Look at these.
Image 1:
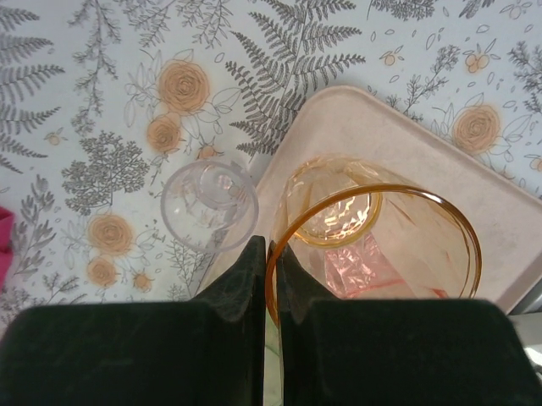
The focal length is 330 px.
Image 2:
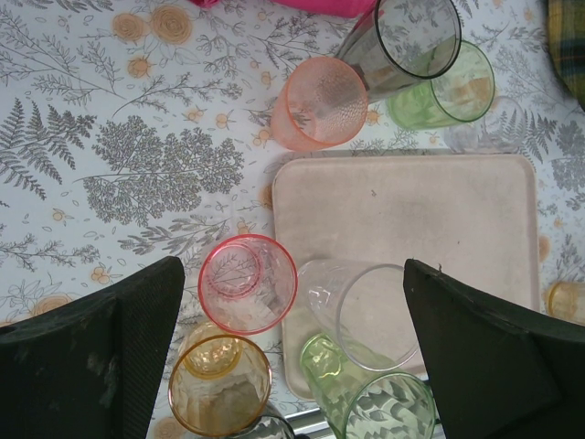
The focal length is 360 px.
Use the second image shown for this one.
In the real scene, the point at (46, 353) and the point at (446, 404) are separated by 10.6cm, point to point.
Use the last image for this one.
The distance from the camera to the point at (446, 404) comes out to 10.7cm.
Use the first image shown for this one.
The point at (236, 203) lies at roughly 28.7cm from the camera.
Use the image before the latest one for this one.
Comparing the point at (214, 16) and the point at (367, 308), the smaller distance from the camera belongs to the point at (367, 308).
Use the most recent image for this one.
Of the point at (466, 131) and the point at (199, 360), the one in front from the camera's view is the point at (199, 360).
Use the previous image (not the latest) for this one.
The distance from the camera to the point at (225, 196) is 28.5cm.
